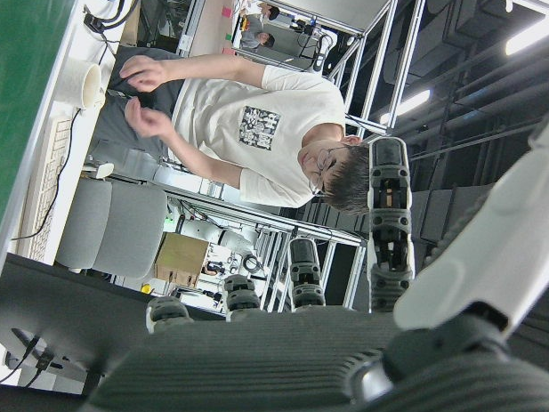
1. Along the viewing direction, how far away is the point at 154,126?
130.8 centimeters from the camera.
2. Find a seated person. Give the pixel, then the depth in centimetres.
252,124, 144.4 centimeters
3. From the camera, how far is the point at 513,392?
It's about 7.2 centimeters away.
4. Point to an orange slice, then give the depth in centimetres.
This image doesn't seem to have an orange slice in it.
